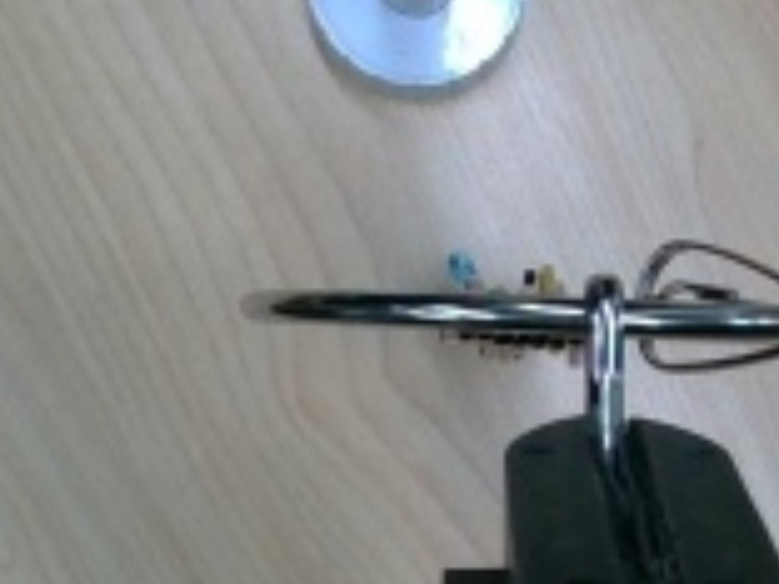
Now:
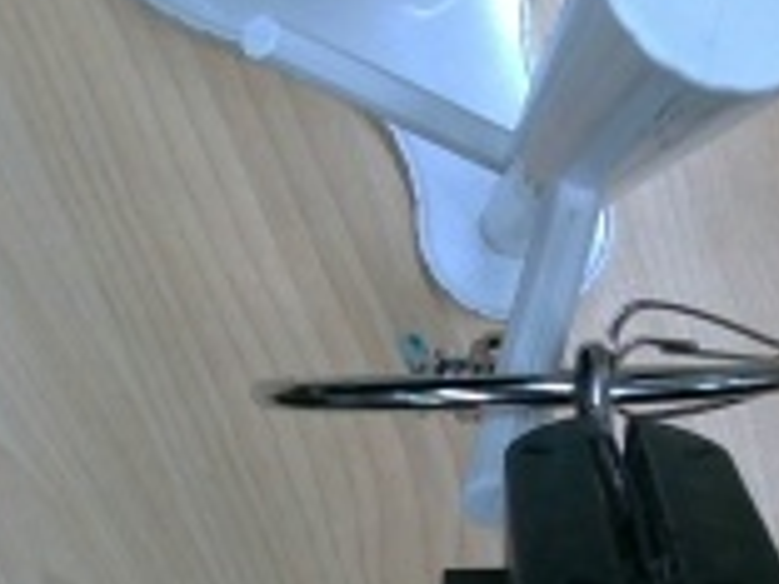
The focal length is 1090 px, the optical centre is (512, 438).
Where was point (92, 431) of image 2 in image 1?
out of view
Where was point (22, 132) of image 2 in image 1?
out of view
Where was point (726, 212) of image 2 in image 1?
out of view
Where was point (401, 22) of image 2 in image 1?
out of view
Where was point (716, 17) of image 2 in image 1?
out of view
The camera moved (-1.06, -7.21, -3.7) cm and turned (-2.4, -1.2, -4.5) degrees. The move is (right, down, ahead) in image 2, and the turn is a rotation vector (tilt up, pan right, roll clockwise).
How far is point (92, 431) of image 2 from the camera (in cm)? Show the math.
In image 1: out of view, so can't triangulate
Estimated depth ~ 32.8 cm
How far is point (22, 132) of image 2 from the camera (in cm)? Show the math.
In image 1: out of view, so can't triangulate
Estimated depth ~ 31.8 cm
